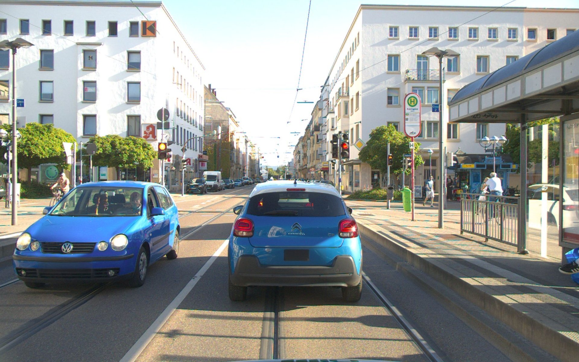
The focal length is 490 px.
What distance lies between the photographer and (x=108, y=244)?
666 cm

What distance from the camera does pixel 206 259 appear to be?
30.5 feet

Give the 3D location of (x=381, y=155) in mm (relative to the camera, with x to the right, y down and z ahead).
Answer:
(6899, -1741, 38769)

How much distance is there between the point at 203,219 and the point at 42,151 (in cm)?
2414

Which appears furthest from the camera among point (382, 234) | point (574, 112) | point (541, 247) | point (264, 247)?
point (382, 234)

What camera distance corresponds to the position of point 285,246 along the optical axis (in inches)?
226

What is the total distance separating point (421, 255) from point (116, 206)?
5.40 meters

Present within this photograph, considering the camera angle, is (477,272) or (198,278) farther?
(198,278)

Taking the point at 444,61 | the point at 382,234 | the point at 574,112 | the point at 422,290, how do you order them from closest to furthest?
the point at 422,290
the point at 574,112
the point at 382,234
the point at 444,61

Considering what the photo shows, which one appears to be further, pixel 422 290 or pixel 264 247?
pixel 422 290

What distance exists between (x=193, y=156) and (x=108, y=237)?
61.5 metres

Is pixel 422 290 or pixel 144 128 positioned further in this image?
pixel 144 128

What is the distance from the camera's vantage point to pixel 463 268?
6.55 m

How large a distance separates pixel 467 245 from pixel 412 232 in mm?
1993

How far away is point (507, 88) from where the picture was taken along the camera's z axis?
6573 millimetres

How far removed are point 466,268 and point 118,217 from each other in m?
5.05

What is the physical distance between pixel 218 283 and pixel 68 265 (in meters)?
2.07

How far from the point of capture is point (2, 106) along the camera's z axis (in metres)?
47.5

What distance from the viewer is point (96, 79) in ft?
156

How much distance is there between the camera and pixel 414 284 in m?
7.23

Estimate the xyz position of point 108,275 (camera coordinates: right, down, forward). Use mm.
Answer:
(-2532, 1259, 6626)

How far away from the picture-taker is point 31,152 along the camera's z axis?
120 feet

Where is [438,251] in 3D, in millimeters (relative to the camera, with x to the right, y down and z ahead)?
(2466, 1187, 8314)
